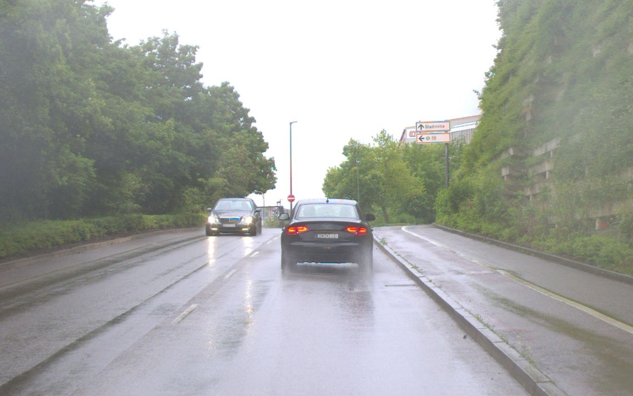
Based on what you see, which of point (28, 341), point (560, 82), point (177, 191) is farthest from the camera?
point (177, 191)

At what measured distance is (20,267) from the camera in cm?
2738

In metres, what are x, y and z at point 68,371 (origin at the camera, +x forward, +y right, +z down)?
(12.02, -2.06, 1.43)

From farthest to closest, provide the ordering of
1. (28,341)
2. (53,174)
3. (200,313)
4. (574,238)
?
(53,174) > (574,238) > (200,313) > (28,341)

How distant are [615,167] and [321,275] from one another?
657 cm

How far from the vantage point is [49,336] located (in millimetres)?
15236

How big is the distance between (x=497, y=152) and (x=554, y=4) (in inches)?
274

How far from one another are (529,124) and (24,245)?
2084 centimetres

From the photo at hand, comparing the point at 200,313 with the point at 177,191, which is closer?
the point at 200,313

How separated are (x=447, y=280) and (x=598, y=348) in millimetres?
10422

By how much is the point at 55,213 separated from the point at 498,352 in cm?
2768

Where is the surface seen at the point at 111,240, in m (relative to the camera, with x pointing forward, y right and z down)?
(38.48, -5.43, 1.12)

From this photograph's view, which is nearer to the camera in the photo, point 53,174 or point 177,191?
point 53,174

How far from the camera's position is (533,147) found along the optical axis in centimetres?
4495

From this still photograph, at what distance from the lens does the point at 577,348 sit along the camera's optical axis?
41.5ft

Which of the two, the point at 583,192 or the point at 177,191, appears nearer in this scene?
the point at 583,192

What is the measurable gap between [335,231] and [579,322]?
461 inches

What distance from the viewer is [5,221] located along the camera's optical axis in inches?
1330

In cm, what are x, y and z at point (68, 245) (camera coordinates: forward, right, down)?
(3485, -596, 112)

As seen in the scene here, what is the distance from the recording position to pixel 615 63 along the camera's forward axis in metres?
33.2

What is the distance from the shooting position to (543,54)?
47.1 m

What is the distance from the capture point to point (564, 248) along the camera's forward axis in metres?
28.9

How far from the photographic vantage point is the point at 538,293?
63.7ft
